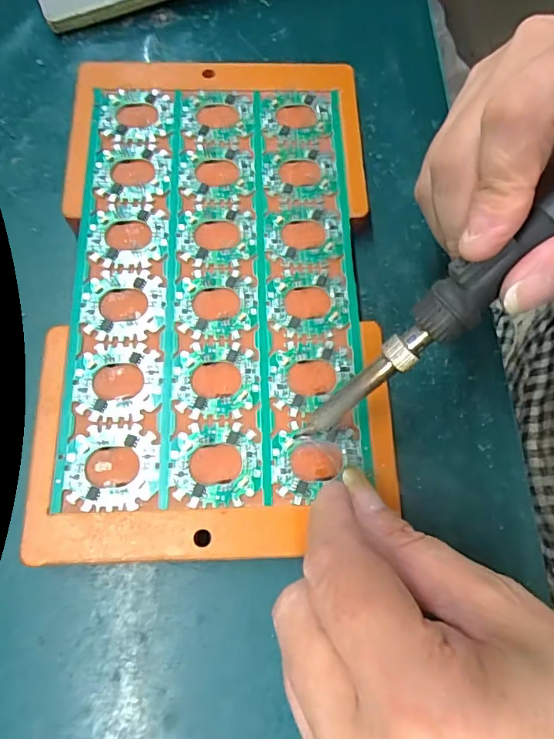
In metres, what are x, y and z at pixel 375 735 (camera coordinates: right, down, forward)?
(0.021, 0.078, 0.107)

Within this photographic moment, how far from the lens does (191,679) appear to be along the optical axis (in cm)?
18.3

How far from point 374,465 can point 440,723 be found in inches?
3.98

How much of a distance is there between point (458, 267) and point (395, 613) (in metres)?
0.105

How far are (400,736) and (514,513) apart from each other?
128mm

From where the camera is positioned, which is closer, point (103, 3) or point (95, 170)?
point (95, 170)

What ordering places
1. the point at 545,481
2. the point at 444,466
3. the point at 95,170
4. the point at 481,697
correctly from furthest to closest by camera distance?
the point at 545,481 > the point at 95,170 > the point at 444,466 > the point at 481,697

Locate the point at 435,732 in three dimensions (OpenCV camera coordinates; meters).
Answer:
(0.031, 0.071, 0.098)

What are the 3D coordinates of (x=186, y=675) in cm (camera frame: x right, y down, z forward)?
(-3.3, 11.2, 18.3)

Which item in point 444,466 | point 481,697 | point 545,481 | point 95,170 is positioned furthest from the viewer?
point 545,481

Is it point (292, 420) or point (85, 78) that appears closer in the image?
point (292, 420)

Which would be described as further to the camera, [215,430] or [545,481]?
[545,481]

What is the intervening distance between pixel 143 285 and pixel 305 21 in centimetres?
19.4

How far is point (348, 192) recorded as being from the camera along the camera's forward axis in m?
0.233

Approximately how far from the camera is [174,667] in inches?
7.22

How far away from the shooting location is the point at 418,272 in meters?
0.240

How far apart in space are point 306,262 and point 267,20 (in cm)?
16.8

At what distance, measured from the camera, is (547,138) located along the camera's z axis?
0.138m

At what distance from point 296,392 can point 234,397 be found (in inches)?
1.00

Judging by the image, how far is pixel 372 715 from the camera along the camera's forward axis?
4.26 inches

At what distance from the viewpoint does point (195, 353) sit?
207 millimetres

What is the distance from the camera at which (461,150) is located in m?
0.159

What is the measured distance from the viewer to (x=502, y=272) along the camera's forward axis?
15.9cm
